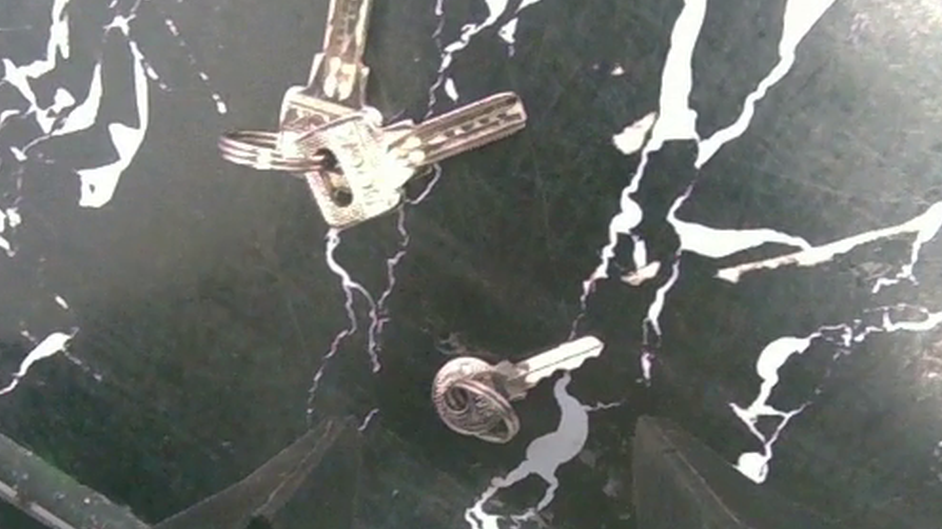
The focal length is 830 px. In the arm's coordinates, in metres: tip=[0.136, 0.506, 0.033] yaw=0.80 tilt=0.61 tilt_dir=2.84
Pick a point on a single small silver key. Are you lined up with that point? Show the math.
Single small silver key: pixel (491, 392)
Going straight down, the gripper lands at: (483, 400)
Gap right in the image ≈ 0.002 m
Gap up in the image ≈ 0.002 m
Image right, in the arm's axes = (cos(yaw), sin(yaw)) = (cos(0.80), sin(0.80)) = (0.697, 0.717)
Image up, in the arm's axes = (-sin(yaw), cos(yaw)) = (-0.717, 0.697)
Move = gap right * image right + gap up * image up = 0.002 * (0.697, 0.717) + 0.002 * (-0.717, 0.697) = (0.000, 0.003) m
Goal = tip + move = (0.136, 0.506) + (0.000, 0.003) = (0.136, 0.509) m
Length of the move = sqrt(0.000^2 + 0.003^2) = 0.003 m
Lined up (within 0.02 m)? 0.003 < 0.02, so yes
